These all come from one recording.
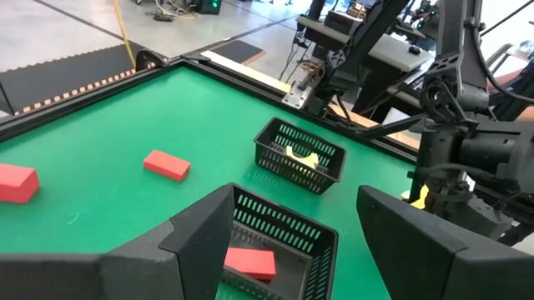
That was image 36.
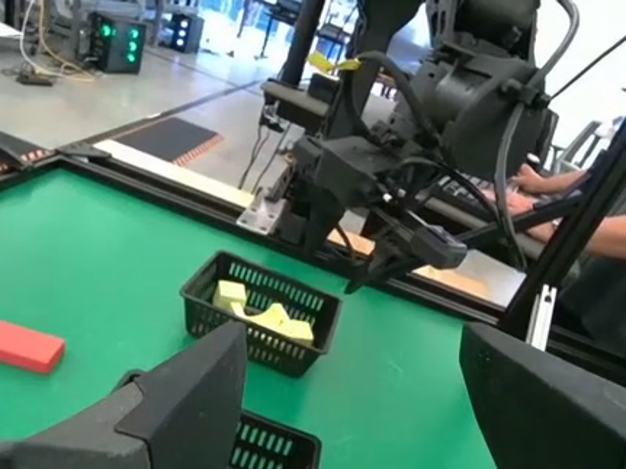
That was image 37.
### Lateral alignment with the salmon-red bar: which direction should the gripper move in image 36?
left

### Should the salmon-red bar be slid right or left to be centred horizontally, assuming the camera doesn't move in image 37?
right

